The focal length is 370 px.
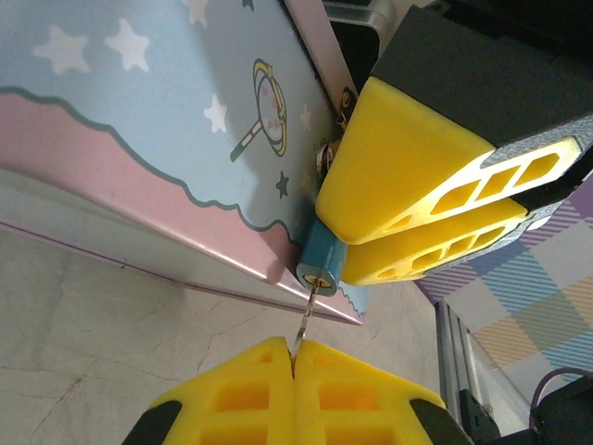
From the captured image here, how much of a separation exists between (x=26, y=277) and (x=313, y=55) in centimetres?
16.4

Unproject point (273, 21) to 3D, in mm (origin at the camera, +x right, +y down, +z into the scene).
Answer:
(-4, -45, 81)

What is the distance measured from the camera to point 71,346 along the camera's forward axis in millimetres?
164

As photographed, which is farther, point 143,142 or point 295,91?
point 295,91

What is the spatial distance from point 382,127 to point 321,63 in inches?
1.03

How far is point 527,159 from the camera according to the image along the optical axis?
0.08 m

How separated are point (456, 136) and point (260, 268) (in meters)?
0.05

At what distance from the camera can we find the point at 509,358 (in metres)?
0.66

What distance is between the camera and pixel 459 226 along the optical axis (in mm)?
105

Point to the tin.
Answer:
[176, 138]

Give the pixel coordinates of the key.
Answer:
(306,321)

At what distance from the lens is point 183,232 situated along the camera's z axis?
0.224 ft

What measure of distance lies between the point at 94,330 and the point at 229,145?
0.482 ft

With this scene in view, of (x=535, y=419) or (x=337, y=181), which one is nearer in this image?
(x=337, y=181)

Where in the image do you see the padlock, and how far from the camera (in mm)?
[321, 260], 92 mm

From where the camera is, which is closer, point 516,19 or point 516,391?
point 516,19

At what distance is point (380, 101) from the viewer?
8.5cm

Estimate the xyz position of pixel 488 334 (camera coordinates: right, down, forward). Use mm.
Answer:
(361, 202, 659)

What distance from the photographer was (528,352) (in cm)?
64.6

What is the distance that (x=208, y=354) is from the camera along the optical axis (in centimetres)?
21.7
